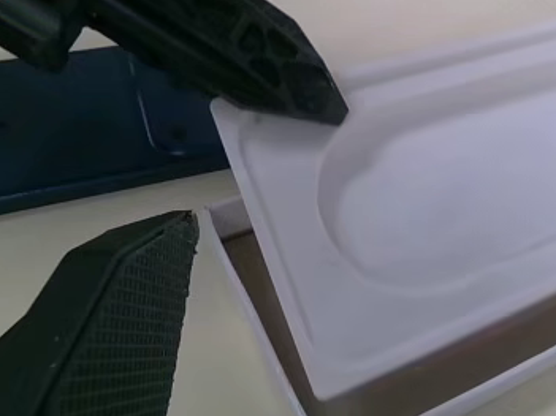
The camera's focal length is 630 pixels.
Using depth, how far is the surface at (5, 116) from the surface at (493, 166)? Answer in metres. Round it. 0.18
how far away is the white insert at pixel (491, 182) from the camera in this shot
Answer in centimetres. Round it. 18
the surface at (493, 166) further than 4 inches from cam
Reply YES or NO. YES
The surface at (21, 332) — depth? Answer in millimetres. 68
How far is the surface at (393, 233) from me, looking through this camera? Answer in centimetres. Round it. 17
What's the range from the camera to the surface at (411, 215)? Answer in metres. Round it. 0.18
